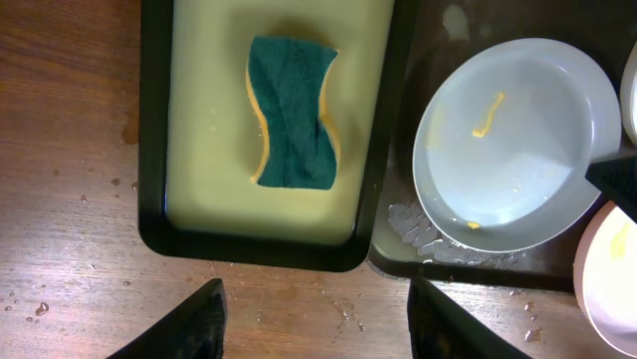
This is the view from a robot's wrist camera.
Tell me the distance from the camera to the surface at (520, 135).
a) 205mm
b) 437mm
c) 300mm

c

The surface at (105, 75) is how far from the camera?
a) 264mm
b) 180mm
c) 123mm

a

Pick the farther one: the surface at (595, 130) or the surface at (181, 18).
a) the surface at (595, 130)
b) the surface at (181, 18)

a

